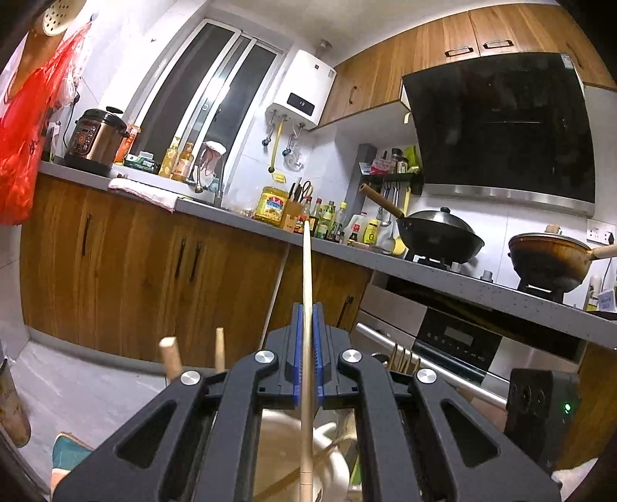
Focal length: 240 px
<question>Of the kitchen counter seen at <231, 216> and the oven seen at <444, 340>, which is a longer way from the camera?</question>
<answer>the kitchen counter</answer>
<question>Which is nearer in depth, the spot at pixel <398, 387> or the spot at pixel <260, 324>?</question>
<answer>the spot at pixel <398, 387></answer>
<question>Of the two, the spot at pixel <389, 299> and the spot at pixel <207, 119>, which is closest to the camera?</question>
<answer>the spot at pixel <389, 299></answer>
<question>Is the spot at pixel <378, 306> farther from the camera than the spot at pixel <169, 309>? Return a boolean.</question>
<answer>false</answer>
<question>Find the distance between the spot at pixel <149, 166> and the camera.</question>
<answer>1107 millimetres</answer>
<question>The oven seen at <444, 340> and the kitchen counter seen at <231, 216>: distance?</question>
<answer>787 millimetres</answer>
